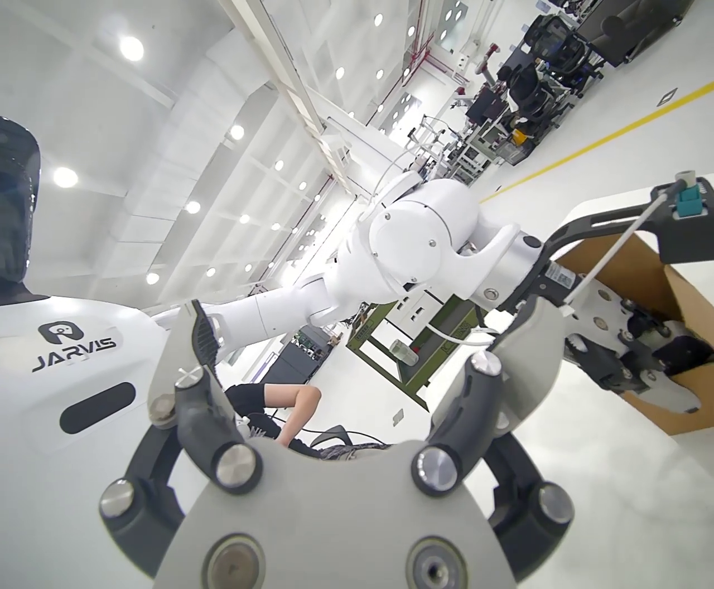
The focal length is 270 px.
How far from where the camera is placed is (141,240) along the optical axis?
409.6 cm

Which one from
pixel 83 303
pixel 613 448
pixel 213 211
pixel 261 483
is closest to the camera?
pixel 261 483

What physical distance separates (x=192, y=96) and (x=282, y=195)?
284.3 centimetres

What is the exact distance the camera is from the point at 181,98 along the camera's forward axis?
3574 millimetres

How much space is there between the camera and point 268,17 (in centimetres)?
360.2

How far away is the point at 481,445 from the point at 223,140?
5.419 meters

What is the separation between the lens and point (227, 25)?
3564 mm

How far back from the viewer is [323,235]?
667.6cm

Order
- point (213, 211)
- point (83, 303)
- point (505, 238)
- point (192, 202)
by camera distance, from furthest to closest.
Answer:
point (213, 211)
point (192, 202)
point (83, 303)
point (505, 238)

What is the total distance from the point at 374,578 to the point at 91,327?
346 millimetres

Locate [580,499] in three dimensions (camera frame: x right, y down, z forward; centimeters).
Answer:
(24.7, 21.9, 24.3)

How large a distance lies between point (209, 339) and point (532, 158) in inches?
184.38

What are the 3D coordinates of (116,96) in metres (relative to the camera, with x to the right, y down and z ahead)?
(-2.638, -2.232, 2.987)

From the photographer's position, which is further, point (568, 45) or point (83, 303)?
point (568, 45)

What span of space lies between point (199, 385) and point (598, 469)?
38.5 cm

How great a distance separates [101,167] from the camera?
10.682 ft

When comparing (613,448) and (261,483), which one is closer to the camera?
(261,483)

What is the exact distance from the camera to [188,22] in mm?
3156

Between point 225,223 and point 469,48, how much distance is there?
656.1 centimetres

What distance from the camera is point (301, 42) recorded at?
4.374 m

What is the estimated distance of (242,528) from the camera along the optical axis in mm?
51

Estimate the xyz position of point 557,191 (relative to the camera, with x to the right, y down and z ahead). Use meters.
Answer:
(1.927, -0.833, 2.237)

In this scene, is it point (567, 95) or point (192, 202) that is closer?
point (567, 95)
